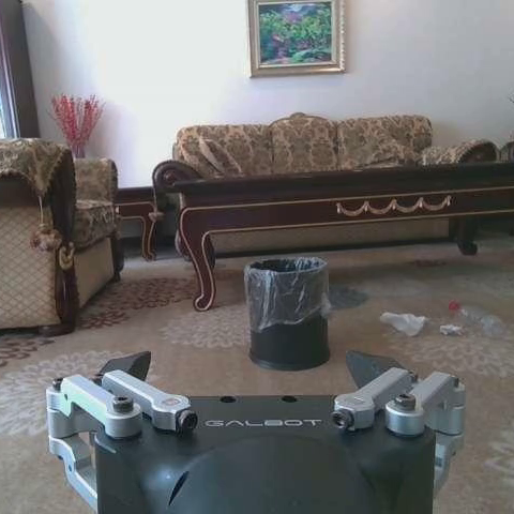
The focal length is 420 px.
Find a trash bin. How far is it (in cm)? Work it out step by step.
Location: (286, 289)
Edges: (249, 317), (329, 312)
Apparent span = sqrt((329 - 249)^2 + (317 - 312)^2) = 80 px
True span ≈ 20.7 cm
Depth = focal length * true span / apparent span = 420 * 20.7 / 80 = 108.7 cm
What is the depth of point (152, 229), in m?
2.873
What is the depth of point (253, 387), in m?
1.020
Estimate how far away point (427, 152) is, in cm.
317.6
